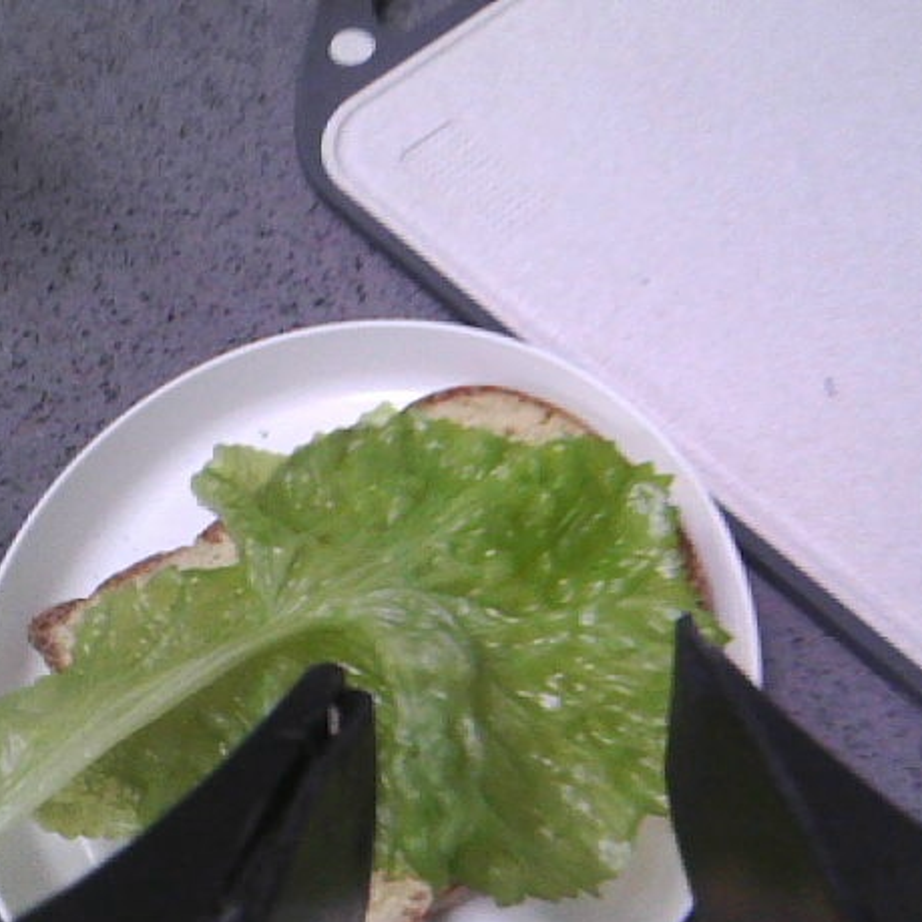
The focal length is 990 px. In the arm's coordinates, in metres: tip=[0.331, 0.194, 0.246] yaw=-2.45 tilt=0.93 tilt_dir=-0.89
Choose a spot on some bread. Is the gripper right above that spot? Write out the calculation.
Bread: at (406, 904)
Going straight down, the gripper lands at: (515, 862)
Gap right in the picture ≈ -0.022 m
Gap up in the picture ≈ -0.003 m
Picture right, in the arm's axes = (cos(yaw), sin(yaw)) = (cos(-2.45), sin(-2.45)) = (-0.770, -0.638)
Picture up, in the arm's axes = (-sin(yaw), cos(yaw)) = (0.638, -0.770)
Move = gap right · picture right + gap up · picture up = -0.022 · (-0.770, -0.638) + (-0.003) · (0.638, -0.770) = (0.015, 0.016) m
New position = tip + move = (0.331, 0.194) + (0.015, 0.016) = (0.346, 0.210) m
Length of the move = √(0.015² + 0.016²) = 0.022 m
Lined up (within 0.02 m)? 0.022 ≥ 0.02, so no
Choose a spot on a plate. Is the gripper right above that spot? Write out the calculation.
Plate: at (121, 503)
Going straight down, the gripper lands at: (515, 862)
Gap right in the picture ≈ -0.102 m
Gap up in the picture ≈ 0.096 m
Picture right, in the arm's axes = (cos(yaw), sin(yaw)) = (cos(-2.45), sin(-2.45)) = (-0.770, -0.638)
Picture up, in the arm's axes = (-sin(yaw), cos(yaw)) = (0.638, -0.770)
Move = gap right · picture right + gap up · picture up = -0.102 · (-0.770, -0.638) + 0.096 · (0.638, -0.770) = (0.140, -0.009) m
New position = tip + move = (0.331, 0.194) + (0.140, -0.009) = (0.471, 0.185) m
Length of the move = √(0.140² + (-0.009)²) = 0.140 m
Lined up (within 0.02 m)? 0.140 ≥ 0.02, so no
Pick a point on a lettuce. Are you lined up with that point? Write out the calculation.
Lettuce: at (491, 581)
Going straight down, the gripper lands at: (515, 862)
Gap right in the picture ≈ -0.004 m
Gap up in the picture ≈ 0.059 m
Picture right, in the arm's axes = (cos(yaw), sin(yaw)) = (cos(-2.45), sin(-2.45)) = (-0.770, -0.638)
Picture up, in the arm's axes = (-sin(yaw), cos(yaw)) = (0.638, -0.770)
Move = gap right · picture right + gap up · picture up = -0.004 · (-0.770, -0.638) + 0.059 · (0.638, -0.770) = (0.041, -0.043) m
New position = tip + move = (0.331, 0.194) + (0.041, -0.043) = (0.372, 0.151) m
Length of the move = √(0.041² + (-0.043)²) = 0.059 m
Lined up (within 0.02 m)? 0.059 ≥ 0.02, so no
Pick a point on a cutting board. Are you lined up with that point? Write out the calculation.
Cutting board: at (838, 232)
Going straight down, the gripper lands at: (515, 862)
Gap right in the picture ≈ 0.107 m
Gap up in the picture ≈ 0.195 m
Picture right, in the arm's axes = (cos(yaw), sin(yaw)) = (cos(-2.45), sin(-2.45)) = (-0.770, -0.638)
Picture up, in the arm's axes = (-sin(yaw), cos(yaw)) = (0.638, -0.770)
Move = gap right · picture right + gap up · picture up = 0.107 · (-0.770, -0.638) + 0.195 · (0.638, -0.770) = (0.042, -0.218) m
New position = tip + move = (0.331, 0.194) + (0.042, -0.218) = (0.373, -0.024) m
Length of the move = √(0.042² + (-0.218)²) = 0.222 m
Lined up (within 0.02 m)? 0.222 ≥ 0.02, so no
